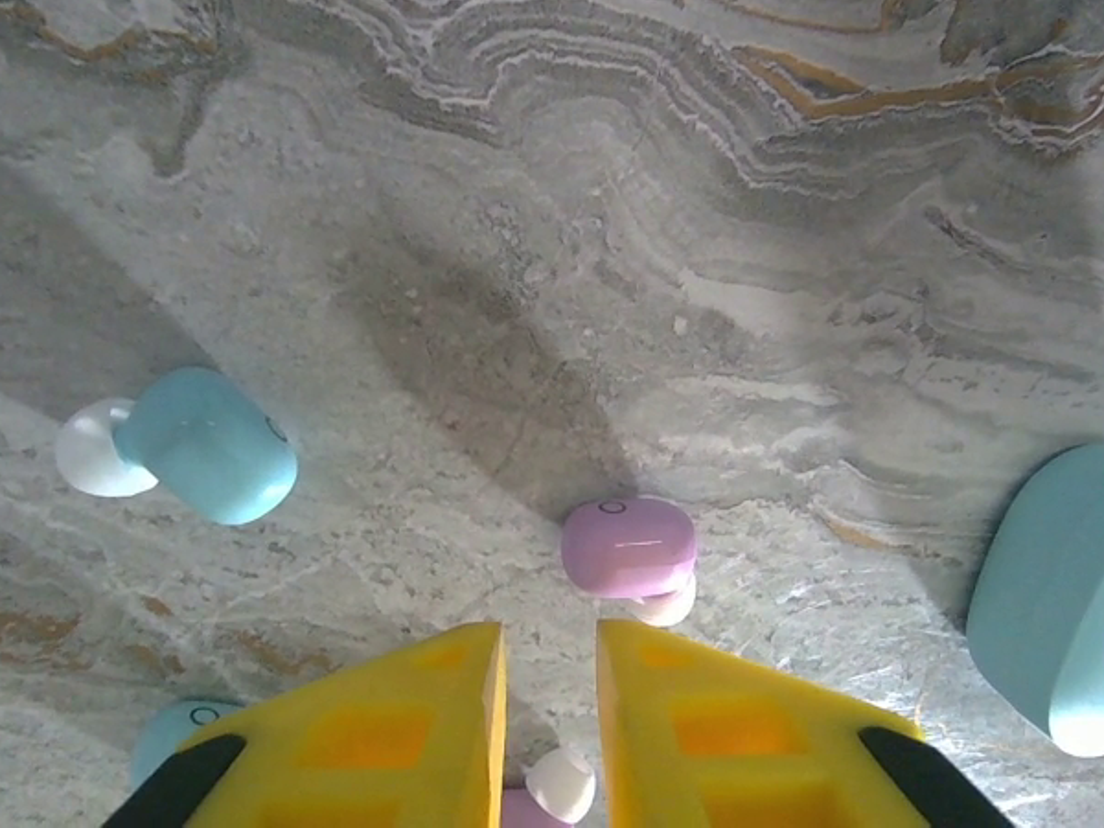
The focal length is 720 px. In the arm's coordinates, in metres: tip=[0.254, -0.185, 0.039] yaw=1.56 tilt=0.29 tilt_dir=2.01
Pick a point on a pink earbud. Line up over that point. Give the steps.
Pink earbud: at (565, 786)
Where the gripper would land: (504, 553)
Gap right in the picture ≈ 0.010 m
Gap up in the picture ≈ -0.051 m
Picture right, in the arm's axes = (cos(yaw), sin(yaw)) = (cos(1.56), sin(1.56)) = (0.011, 1.000)
Picture up, in the arm's axes = (-sin(yaw), cos(yaw)) = (-1.000, 0.011)
Move = gap right × picture right + gap up × picture up = 0.010 × (0.011, 1.000) + (-0.051) × (-1.000, 0.011) = (0.051, 0.009) m
Target = tip + move = (0.254, -0.185) + (0.051, 0.009) = (0.305, -0.176) m
Length of the move = √(0.051² + 0.009²) = 0.052 m
Lined up already (within 0.02 m)? 0.052 ≥ 0.02, so no
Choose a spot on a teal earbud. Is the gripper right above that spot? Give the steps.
Teal earbud: at (212, 442)
Where the gripper would land: (504, 553)
Gap right in the picture ≈ -0.038 m
Gap up in the picture ≈ 0.030 m
Picture right, in the arm's axes = (cos(yaw), sin(yaw)) = (cos(1.56), sin(1.56)) = (0.011, 1.000)
Picture up, in the arm's axes = (-sin(yaw), cos(yaw)) = (-1.000, 0.011)
Move = gap right × picture right + gap up × picture up = -0.038 × (0.011, 1.000) + 0.030 × (-1.000, 0.011) = (-0.030, -0.038) m
Target = tip + move = (0.254, -0.185) + (-0.030, -0.038) = (0.224, -0.223) m
Length of the move = √((-0.030)² + (-0.038)²) = 0.048 m
Lined up (within 0.02 m)? 0.048 ≥ 0.02, so no
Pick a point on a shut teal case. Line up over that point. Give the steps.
Shut teal case: at (1053, 598)
Where the gripper would land: (504, 553)
Gap right in the picture ≈ 0.096 m
Gap up in the picture ≈ -0.015 m
Picture right, in the arm's axes = (cos(yaw), sin(yaw)) = (cos(1.56), sin(1.56)) = (0.011, 1.000)
Picture up, in the arm's axes = (-sin(yaw), cos(yaw)) = (-1.000, 0.011)
Move = gap right × picture right + gap up × picture up = 0.096 × (0.011, 1.000) + (-0.015) × (-1.000, 0.011) = (0.016, 0.096) m
Target = tip + move = (0.254, -0.185) + (0.016, 0.096) = (0.270, -0.089) m
Length of the move = √(0.016² + 0.096²) = 0.097 m
Lined up already (within 0.02 m)? 0.097 ≥ 0.02, so no
